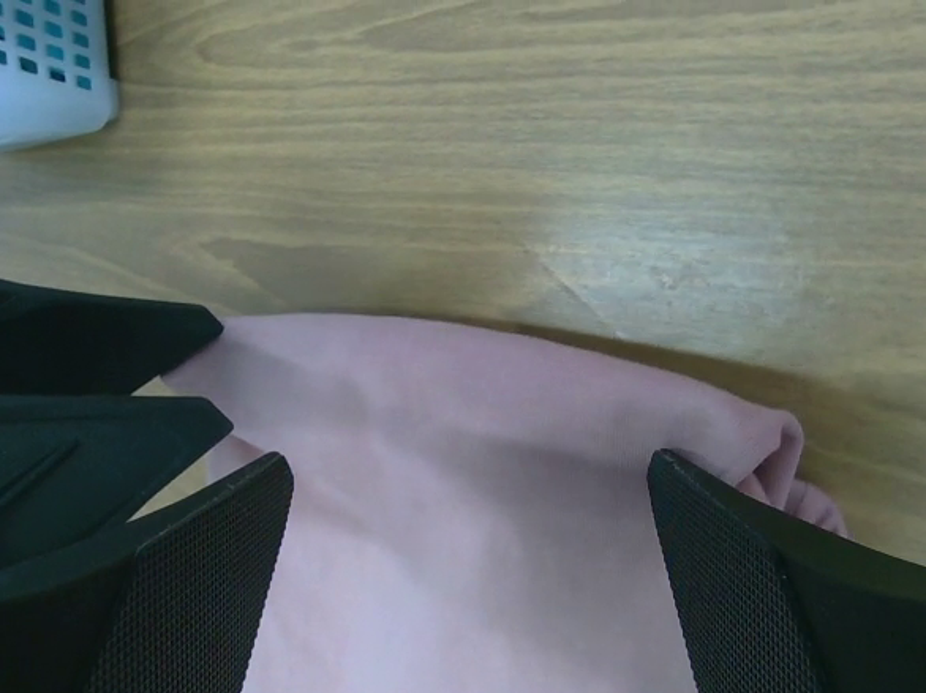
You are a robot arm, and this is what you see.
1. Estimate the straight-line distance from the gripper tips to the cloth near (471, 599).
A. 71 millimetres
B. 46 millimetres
A.
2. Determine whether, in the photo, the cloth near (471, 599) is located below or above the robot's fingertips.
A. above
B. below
B.
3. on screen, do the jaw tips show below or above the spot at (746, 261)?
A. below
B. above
A.
